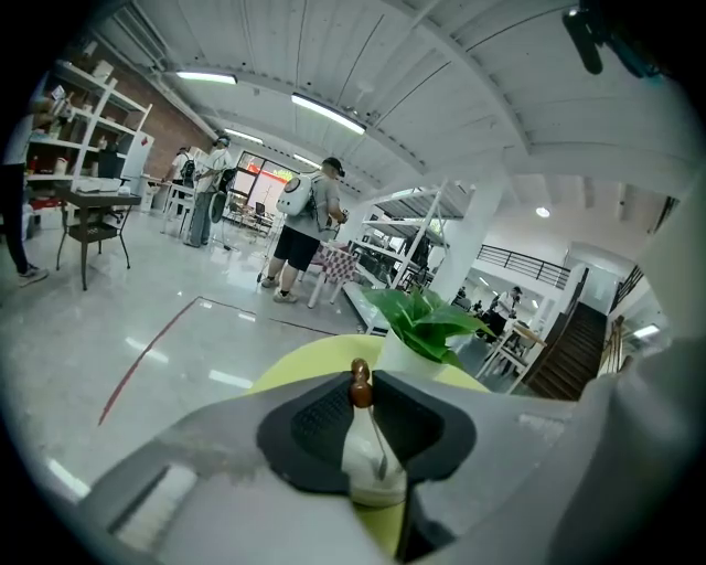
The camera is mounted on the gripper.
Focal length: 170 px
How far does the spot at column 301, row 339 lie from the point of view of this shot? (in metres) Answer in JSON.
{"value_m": 1.31}
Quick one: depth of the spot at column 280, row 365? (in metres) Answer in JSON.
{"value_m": 0.21}
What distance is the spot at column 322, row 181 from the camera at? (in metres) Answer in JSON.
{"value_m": 1.43}
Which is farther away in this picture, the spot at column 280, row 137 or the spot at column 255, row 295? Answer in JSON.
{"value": "spot at column 280, row 137"}
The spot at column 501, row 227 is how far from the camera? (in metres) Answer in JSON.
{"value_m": 4.27}
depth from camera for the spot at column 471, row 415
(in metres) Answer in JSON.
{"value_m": 0.06}
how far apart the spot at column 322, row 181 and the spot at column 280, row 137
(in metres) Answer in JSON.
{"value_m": 3.12}
